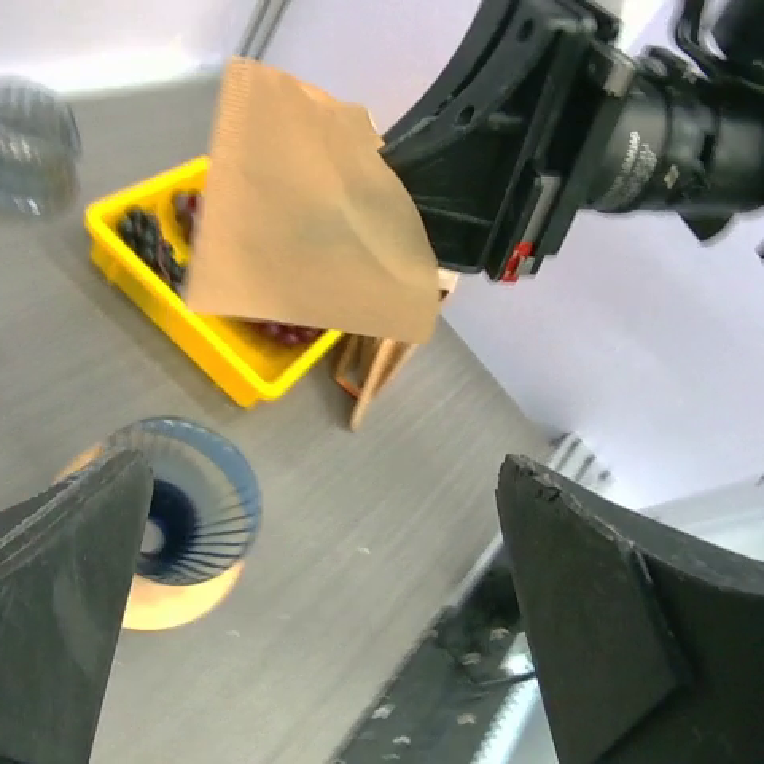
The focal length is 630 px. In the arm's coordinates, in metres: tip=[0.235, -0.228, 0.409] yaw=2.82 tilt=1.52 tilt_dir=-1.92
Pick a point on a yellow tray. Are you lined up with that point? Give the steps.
Yellow tray: at (226, 358)
Where the gripper would land if lowered straight down: (67, 711)
Gap right in the image ≈ 0.063 m
Gap up in the image ≈ 0.286 m
Image right, in the arm's axes = (cos(yaw), sin(yaw)) = (cos(2.82), sin(2.82)) = (-0.949, 0.316)
Image up, in the arm's axes = (-sin(yaw), cos(yaw)) = (-0.316, -0.949)
Move = gap right × image right + gap up × image up = 0.063 × (-0.949, 0.316) + 0.286 × (-0.316, -0.949) = (-0.150, -0.252) m
Target = tip + move = (0.235, -0.228) + (-0.150, -0.252) = (0.085, -0.480) m
Distance to move = √((-0.150)² + (-0.252)²) = 0.293 m
Lined up (within 0.02 m)? 0.293 ≥ 0.02, so no
